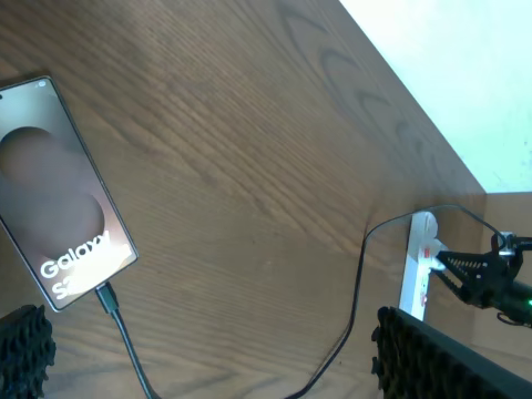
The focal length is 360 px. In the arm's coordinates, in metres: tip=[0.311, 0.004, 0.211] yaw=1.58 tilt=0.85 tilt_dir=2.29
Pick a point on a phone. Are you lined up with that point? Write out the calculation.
Phone: pixel (9, 126)
Going straight down, the gripper lands at: (27, 257)
Gap right in the image ≈ -0.014 m
Gap up in the image ≈ 0.091 m
Image right, in the arm's axes = (cos(yaw), sin(yaw)) = (cos(1.58), sin(1.58)) = (-0.009, 1.000)
Image up, in the arm's axes = (-sin(yaw), cos(yaw)) = (-1.000, -0.009)
Move = gap right × image right + gap up × image up = -0.014 × (-0.009, 1.000) + 0.091 × (-1.000, -0.009) = (-0.091, -0.015) m
Target = tip + move = (0.311, 0.004) + (-0.091, -0.015) = (0.220, -0.011) m
Length of the move = √((-0.091)² + (-0.015)²) = 0.092 m
Lined up (within 0.02 m)? 0.092 ≥ 0.02, so no
